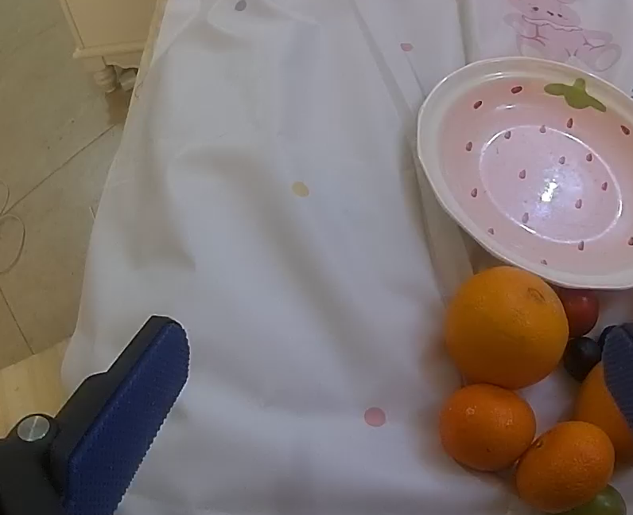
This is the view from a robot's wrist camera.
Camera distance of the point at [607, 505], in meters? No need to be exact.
0.17 meters.
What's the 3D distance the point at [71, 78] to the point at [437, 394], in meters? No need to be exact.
1.21 meters.
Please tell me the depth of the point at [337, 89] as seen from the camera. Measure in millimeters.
315 millimeters.
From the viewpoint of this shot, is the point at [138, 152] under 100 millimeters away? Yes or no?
No.
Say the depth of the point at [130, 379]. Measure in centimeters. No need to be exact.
9 centimeters.
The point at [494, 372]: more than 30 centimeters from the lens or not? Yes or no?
No.
